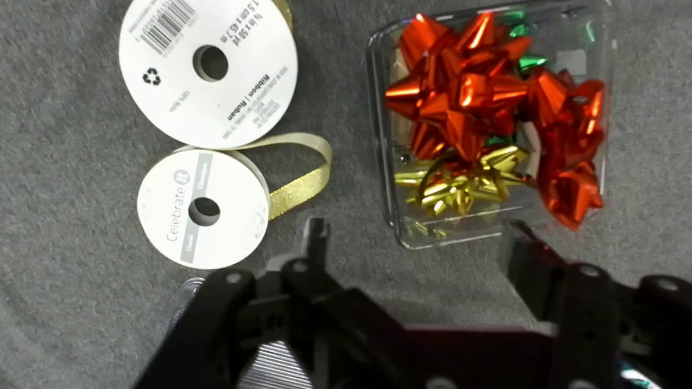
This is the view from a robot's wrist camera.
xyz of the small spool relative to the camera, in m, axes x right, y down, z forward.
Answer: (-0.074, 0.013, 0.258)
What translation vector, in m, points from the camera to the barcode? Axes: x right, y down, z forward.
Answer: (-0.098, -0.095, 0.218)
